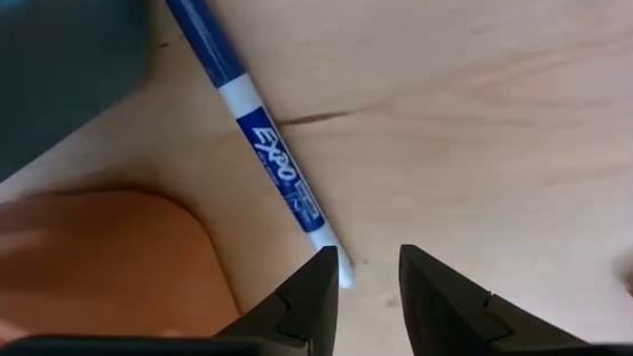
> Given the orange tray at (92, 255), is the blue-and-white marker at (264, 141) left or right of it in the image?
right
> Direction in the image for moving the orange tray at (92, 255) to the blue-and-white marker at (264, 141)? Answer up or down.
up
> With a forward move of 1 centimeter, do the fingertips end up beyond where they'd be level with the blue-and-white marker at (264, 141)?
no
